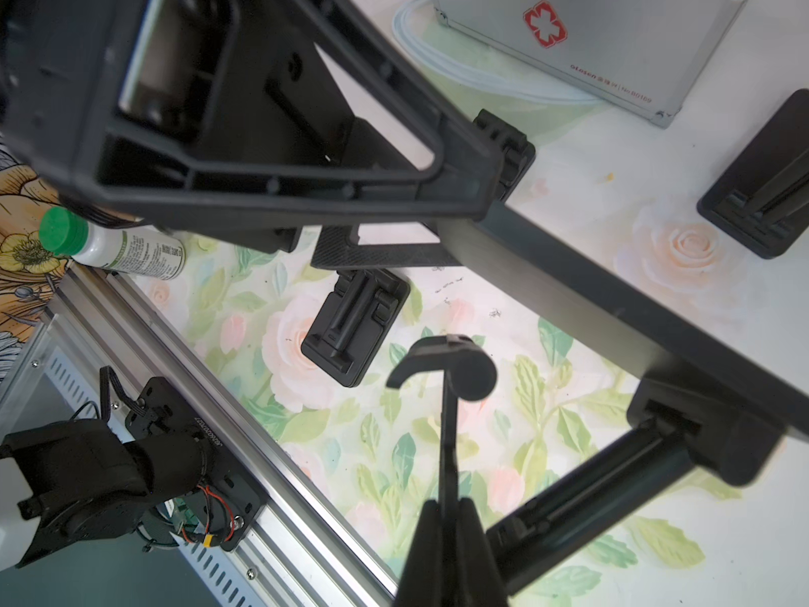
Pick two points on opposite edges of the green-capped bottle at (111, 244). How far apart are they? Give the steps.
Physical size ≈ 3.9 cm
Opposite edges: (106, 269), (115, 229)
Size in the image = √((115 − 106)² + (269 − 229)²) = 41 px
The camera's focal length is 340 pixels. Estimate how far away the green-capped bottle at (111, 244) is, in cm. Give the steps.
Distance = focal length × physical size ÷ size in the image = 340 × 3.9 ÷ 41 = 32.3 cm
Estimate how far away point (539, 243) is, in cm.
8.4
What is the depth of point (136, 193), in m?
0.062
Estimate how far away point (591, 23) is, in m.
0.252
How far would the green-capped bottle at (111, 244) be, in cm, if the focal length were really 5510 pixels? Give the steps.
Distance = focal length × physical size ÷ size in the image = 5510 × 3.9 ÷ 41 = 524.1 cm
